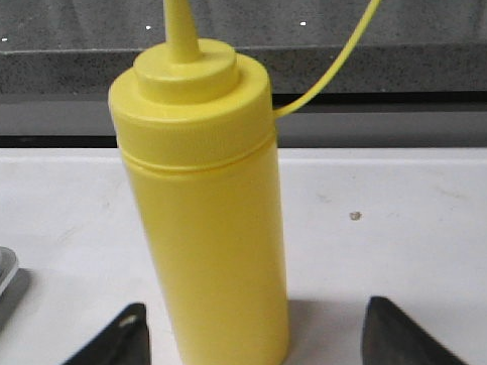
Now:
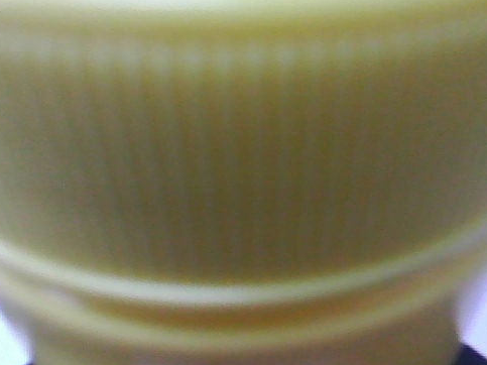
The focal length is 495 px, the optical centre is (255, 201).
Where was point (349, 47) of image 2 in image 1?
out of view
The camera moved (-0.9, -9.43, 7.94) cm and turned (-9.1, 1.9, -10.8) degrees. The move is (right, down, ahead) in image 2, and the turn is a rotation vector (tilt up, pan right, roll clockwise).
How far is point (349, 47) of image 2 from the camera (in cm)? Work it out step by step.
In image 1: out of view, so can't triangulate
Depth by eye ≈ 9.8 cm
